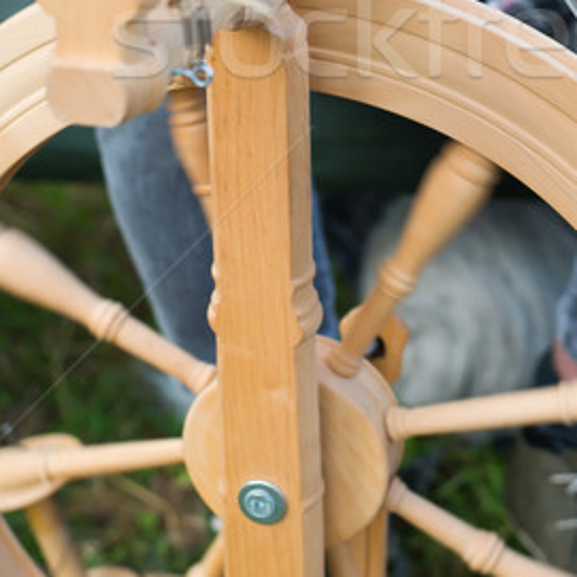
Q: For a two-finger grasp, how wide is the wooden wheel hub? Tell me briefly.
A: Around 11.3 cm, I'd say.
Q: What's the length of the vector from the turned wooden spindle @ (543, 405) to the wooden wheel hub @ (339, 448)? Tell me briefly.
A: Estimated: 11.9 cm.
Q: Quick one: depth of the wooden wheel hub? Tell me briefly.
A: Estimated at 113.3 cm.
